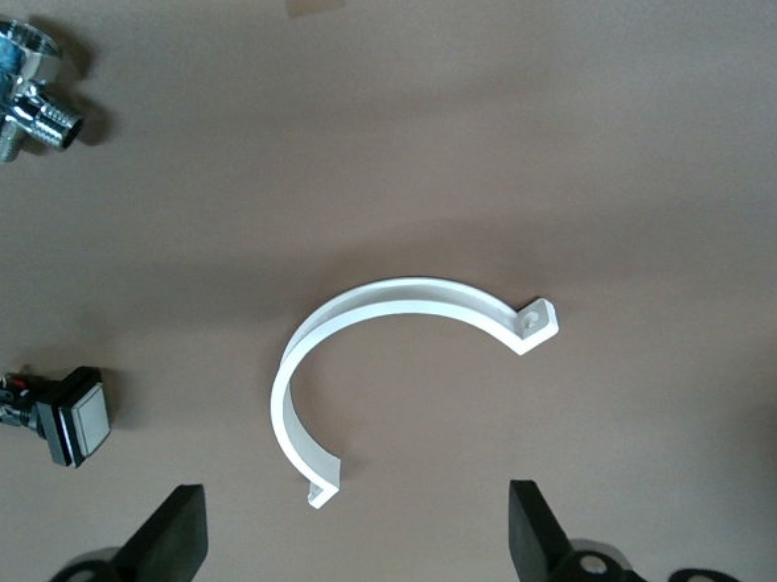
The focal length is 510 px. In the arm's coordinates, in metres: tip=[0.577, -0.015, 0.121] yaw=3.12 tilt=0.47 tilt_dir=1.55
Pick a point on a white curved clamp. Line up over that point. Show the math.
White curved clamp: pixel (390, 300)
Spot straight below the gripper: (370, 308)
Error right in the picture ≈ 0.011 m
Error up in the picture ≈ 0.003 m
Picture right, in the arm's axes = (cos(yaw), sin(yaw)) = (cos(3.12), sin(3.12)) = (-1.000, 0.022)
Picture up, in the arm's axes = (-sin(yaw), cos(yaw)) = (-0.022, -1.000)
Move = error right × picture right + error up × picture up = 0.011 × (-1.000, 0.022) + 0.003 × (-0.022, -1.000) = (-0.011, -0.003) m
New position = tip + move = (0.577, -0.015) + (-0.011, -0.003) = (0.566, -0.018) m
Length of the move = √((-0.011)² + (-0.003)²) = 0.011 m
Lined up to begin with (within 0.02 m)? 0.011 < 0.02, so yes
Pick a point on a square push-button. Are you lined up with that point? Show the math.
Square push-button: pixel (64, 416)
Spot straight below the gripper: (370, 308)
Error right in the picture ≈ -0.170 m
Error up in the picture ≈ -0.060 m
Picture right, in the arm's axes = (cos(yaw), sin(yaw)) = (cos(3.12), sin(3.12)) = (-1.000, 0.022)
Picture up, in the arm's axes = (-sin(yaw), cos(yaw)) = (-0.022, -1.000)
Move = error right × picture right + error up × picture up = -0.170 × (-1.000, 0.022) + (-0.060) × (-0.022, -1.000) = (0.171, 0.056) m
New position = tip + move = (0.577, -0.015) + (0.171, 0.056) = (0.748, 0.041) m
Length of the move = √(0.171² + 0.056²) = 0.180 m
Lined up (within 0.02 m)? 0.180 ≥ 0.02, so no
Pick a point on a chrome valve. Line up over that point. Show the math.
Chrome valve: pixel (16, 87)
Spot straight below the gripper: (370, 308)
Error right in the picture ≈ -0.138 m
Error up in the picture ≈ 0.106 m
Picture right, in the arm's axes = (cos(yaw), sin(yaw)) = (cos(3.12), sin(3.12)) = (-1.000, 0.022)
Picture up, in the arm's axes = (-sin(yaw), cos(yaw)) = (-0.022, -1.000)
Move = error right × picture right + error up × picture up = -0.138 × (-1.000, 0.022) + 0.106 × (-0.022, -1.000) = (0.136, -0.109) m
New position = tip + move = (0.577, -0.015) + (0.136, -0.109) = (0.713, -0.124) m
Length of the move = √(0.136² + (-0.109)²) = 0.174 m
Lined up to begin with (within 0.02 m)? 0.174 ≥ 0.02, so no
